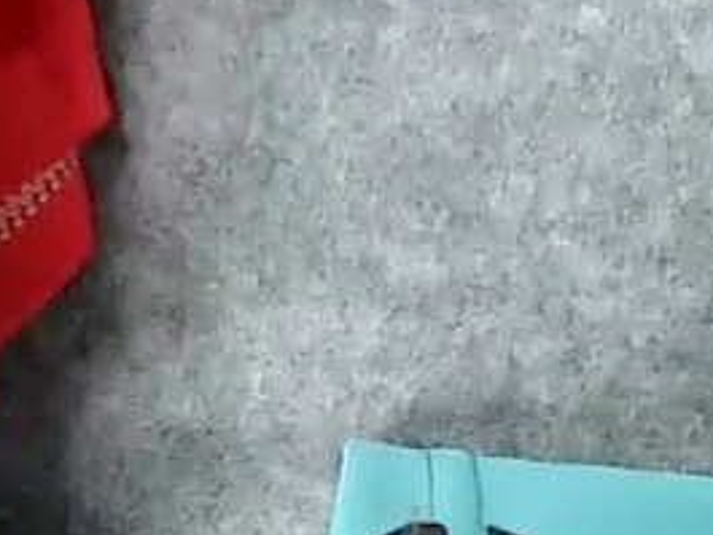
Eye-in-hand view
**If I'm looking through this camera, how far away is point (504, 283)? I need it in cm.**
20 centimetres from the camera.

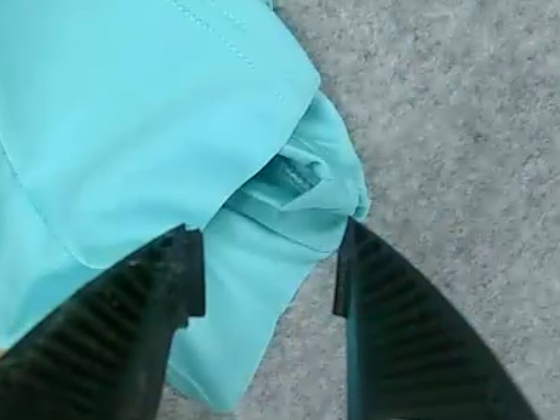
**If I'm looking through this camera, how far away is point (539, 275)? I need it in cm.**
29 centimetres from the camera.

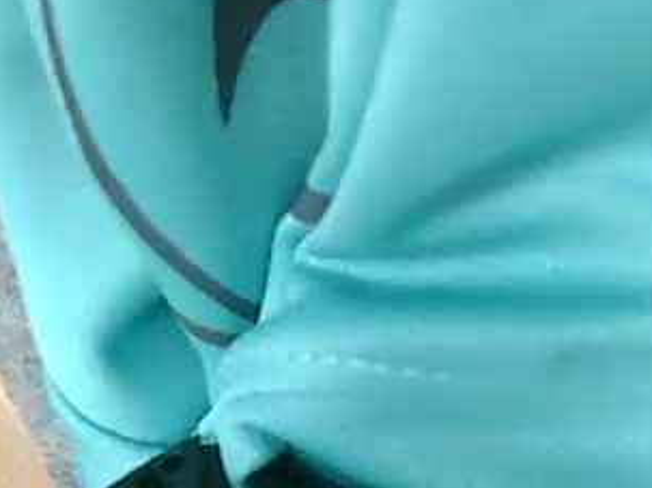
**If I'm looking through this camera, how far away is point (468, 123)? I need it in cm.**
11 centimetres from the camera.

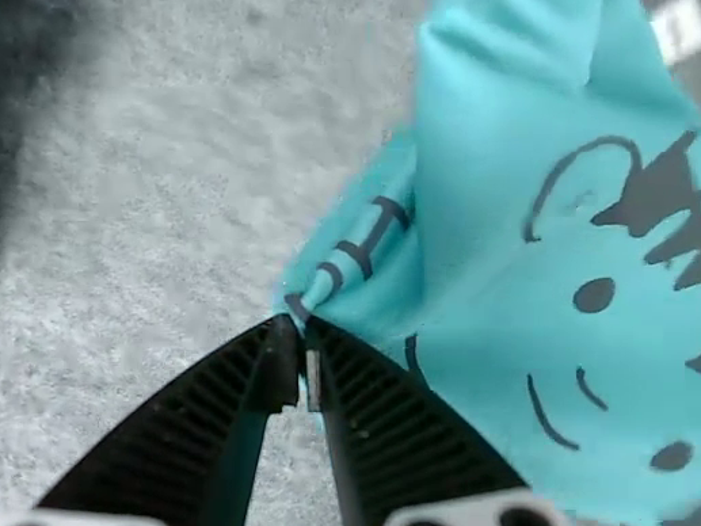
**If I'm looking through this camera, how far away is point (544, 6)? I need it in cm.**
13 centimetres from the camera.

